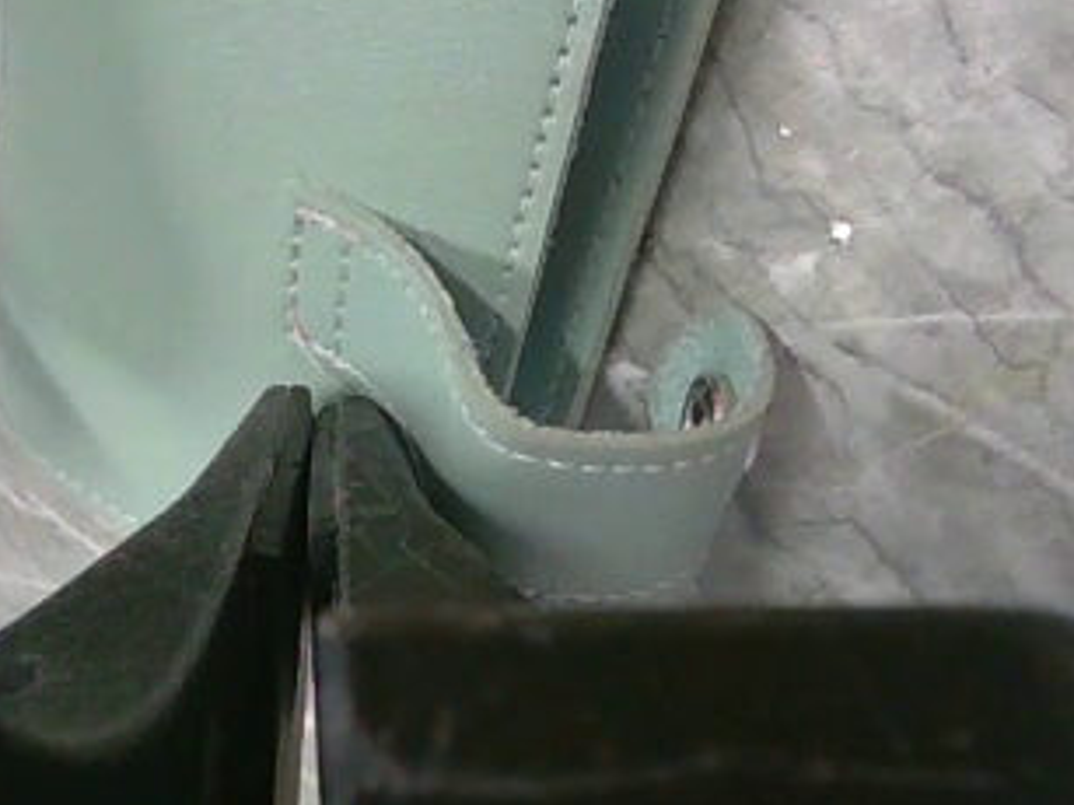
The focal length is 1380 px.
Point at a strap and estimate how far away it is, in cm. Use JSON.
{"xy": [578, 439], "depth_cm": 12.4}
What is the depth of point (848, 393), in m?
0.13
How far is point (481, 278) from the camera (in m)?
0.13
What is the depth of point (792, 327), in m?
0.13
